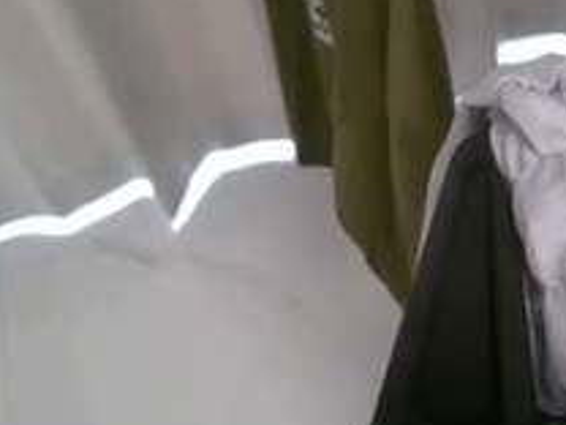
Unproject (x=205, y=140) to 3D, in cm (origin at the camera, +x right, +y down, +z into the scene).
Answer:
(-12.3, -12.4, 156.2)

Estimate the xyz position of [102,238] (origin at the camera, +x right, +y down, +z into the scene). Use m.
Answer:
(-0.288, 0.041, 1.557)

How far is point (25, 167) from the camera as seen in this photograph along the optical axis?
1.499 meters

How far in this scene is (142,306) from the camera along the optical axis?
1444 mm

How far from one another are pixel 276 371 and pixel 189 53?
51.4 cm

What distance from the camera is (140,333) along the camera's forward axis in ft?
4.641

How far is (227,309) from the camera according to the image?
140.0 cm

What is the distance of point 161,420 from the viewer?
1.305 metres

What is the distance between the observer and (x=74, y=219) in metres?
1.579

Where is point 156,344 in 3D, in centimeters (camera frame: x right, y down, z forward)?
(-17.9, 19.5, 139.1)

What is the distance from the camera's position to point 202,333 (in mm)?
1385

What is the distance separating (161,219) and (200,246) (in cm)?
9.7

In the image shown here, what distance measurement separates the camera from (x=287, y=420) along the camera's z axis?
1253 millimetres

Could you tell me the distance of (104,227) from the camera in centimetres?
156.8
